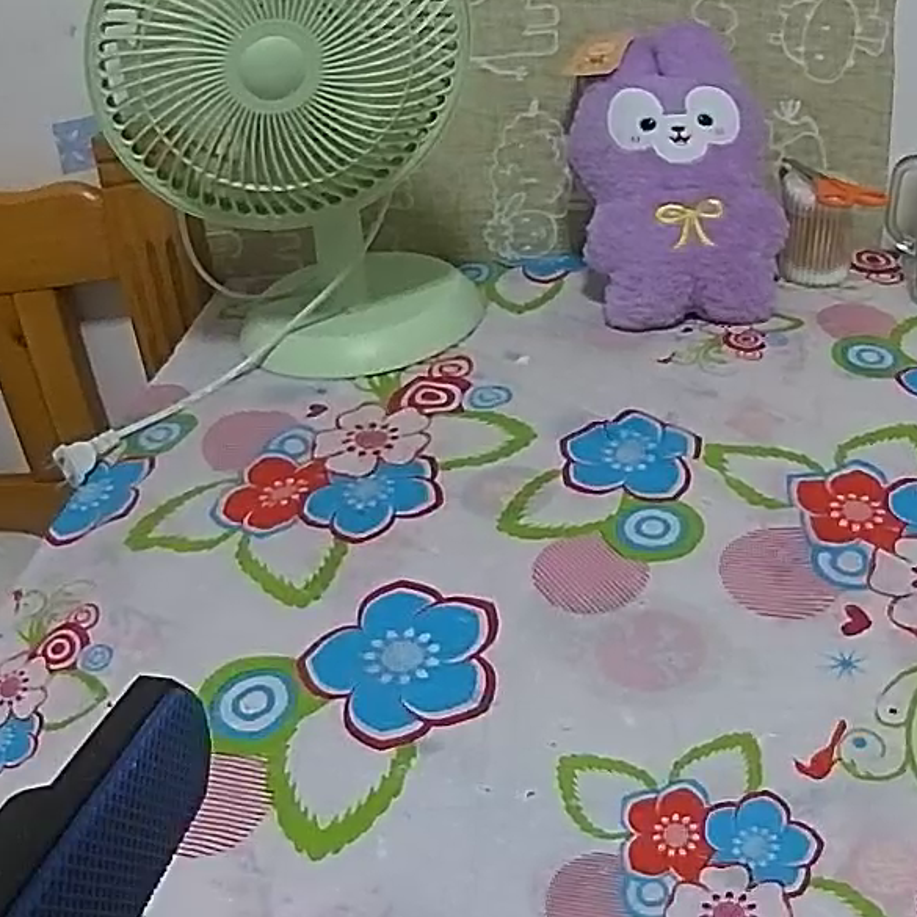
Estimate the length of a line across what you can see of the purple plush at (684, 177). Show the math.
Physical size: about 12.1 cm
Opposite edges: (592, 194), (765, 164)
Size in the image = sqrt((765 - 592)^2 + (194 - 164)^2) = 176 px
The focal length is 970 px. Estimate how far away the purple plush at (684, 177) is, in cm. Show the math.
Depth = focal length * physical size / size in the image = 970 * 12.1 / 176 = 66.7 cm
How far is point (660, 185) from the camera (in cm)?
62.4
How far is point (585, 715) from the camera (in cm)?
36.3
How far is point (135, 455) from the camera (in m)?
0.528
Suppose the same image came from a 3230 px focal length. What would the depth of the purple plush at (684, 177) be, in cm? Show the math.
Depth = focal length * physical size / size in the image = 3230 * 12.1 / 176 = 222.1 cm
